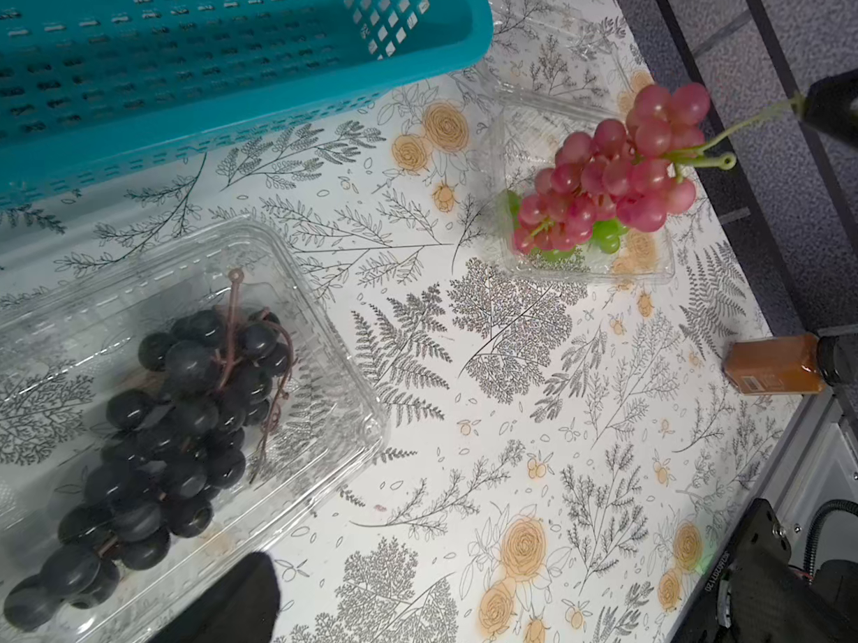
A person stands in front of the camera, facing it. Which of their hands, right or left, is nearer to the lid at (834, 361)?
left
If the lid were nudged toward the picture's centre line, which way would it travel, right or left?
left
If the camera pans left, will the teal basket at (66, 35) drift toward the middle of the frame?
yes
